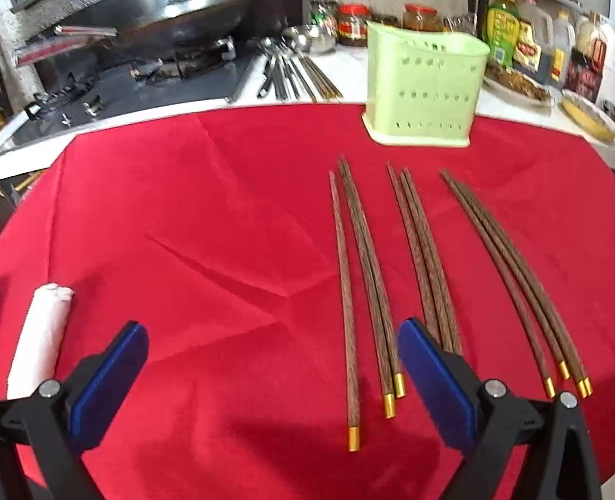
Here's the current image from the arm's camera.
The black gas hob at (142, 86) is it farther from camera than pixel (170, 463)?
yep
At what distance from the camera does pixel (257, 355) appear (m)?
~0.199m
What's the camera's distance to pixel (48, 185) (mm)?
~329mm
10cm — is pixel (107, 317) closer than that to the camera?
nope
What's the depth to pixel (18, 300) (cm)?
~21.2cm
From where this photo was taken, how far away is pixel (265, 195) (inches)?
~11.6in
